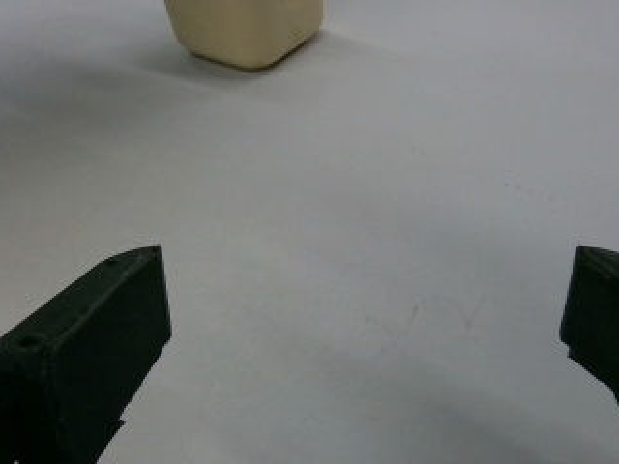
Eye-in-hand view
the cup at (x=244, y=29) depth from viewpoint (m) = 0.240
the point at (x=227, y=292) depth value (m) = 0.160
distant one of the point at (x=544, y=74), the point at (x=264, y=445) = point at (x=544, y=74)
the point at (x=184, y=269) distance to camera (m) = 0.169
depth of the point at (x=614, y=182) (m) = 0.178
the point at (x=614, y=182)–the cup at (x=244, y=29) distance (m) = 0.204
